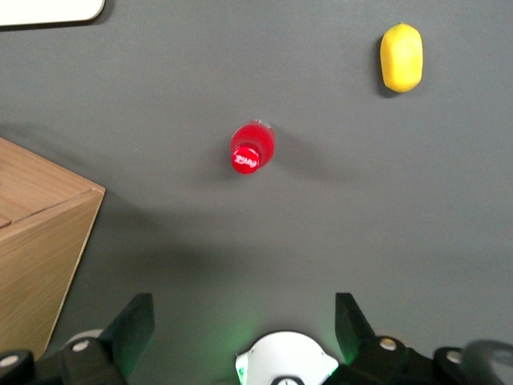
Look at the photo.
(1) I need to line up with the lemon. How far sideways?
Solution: 18.3 cm right
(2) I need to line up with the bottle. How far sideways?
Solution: 0.1 cm right
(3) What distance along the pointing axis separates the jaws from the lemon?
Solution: 25.3 cm
